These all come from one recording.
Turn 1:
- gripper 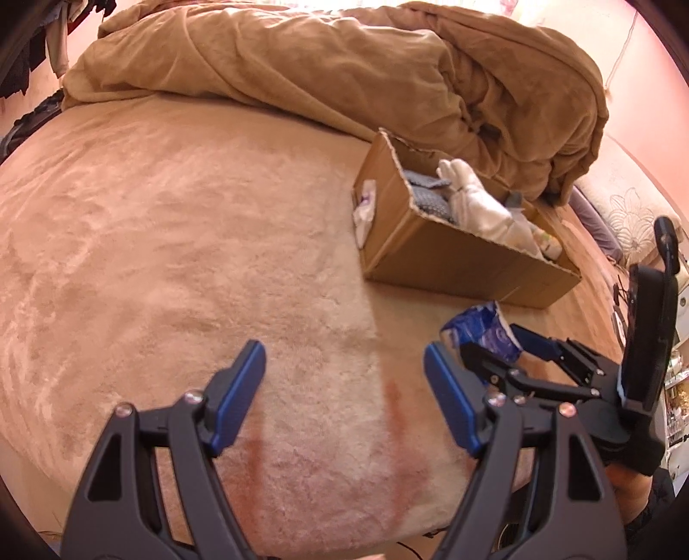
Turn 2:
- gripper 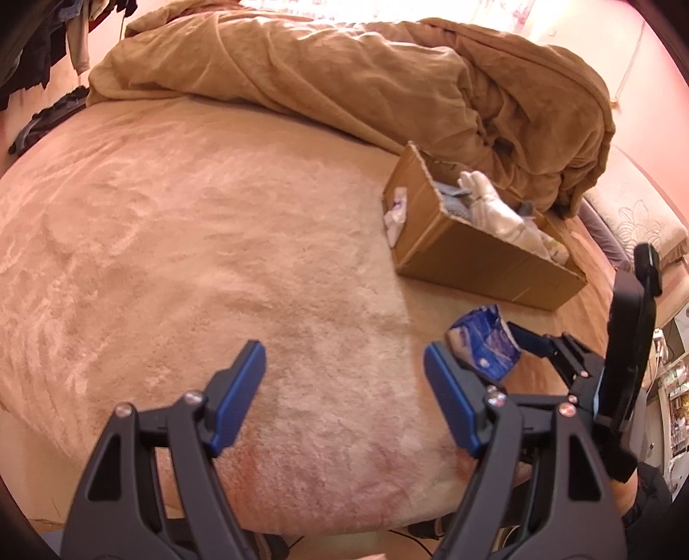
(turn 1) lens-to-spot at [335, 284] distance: 17.2 cm
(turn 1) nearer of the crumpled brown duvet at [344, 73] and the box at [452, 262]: the box
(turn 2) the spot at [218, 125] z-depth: 28.7 cm
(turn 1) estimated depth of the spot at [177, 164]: 20.1 cm
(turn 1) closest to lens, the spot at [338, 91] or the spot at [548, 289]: the spot at [548, 289]
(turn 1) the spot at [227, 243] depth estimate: 16.5 cm
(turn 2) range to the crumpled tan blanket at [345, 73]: 30.2 cm
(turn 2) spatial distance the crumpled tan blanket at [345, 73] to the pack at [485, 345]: 38.7 cm
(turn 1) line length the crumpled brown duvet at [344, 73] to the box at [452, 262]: 29.9 cm
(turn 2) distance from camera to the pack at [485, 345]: 17.2 cm
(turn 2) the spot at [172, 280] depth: 14.3 cm
